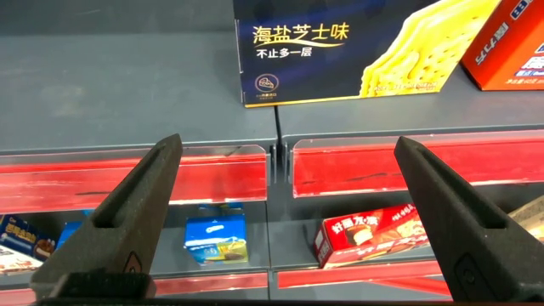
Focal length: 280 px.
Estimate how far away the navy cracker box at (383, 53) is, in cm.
19.4
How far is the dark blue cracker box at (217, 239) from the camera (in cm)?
44.1
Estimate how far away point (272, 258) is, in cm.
52.0
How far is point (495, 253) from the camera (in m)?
0.068
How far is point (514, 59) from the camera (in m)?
0.194
